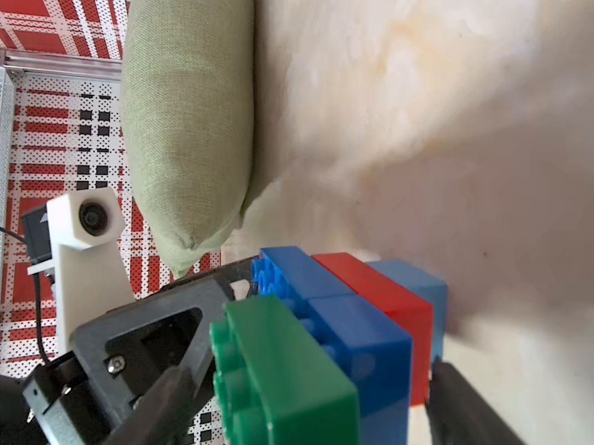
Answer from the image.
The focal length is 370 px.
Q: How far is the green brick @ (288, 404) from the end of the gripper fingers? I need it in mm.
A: 33
